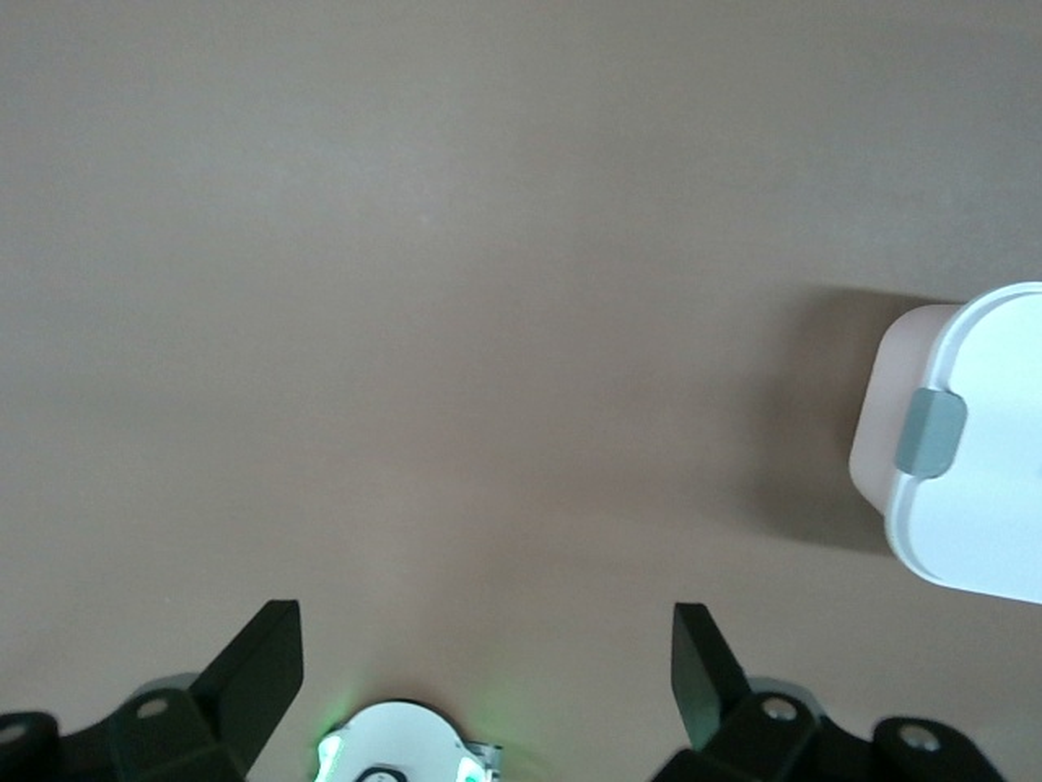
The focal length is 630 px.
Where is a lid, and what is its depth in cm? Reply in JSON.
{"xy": [964, 517], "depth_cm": 47.5}
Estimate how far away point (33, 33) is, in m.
0.584
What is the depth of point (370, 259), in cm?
61.1
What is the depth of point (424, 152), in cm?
58.8
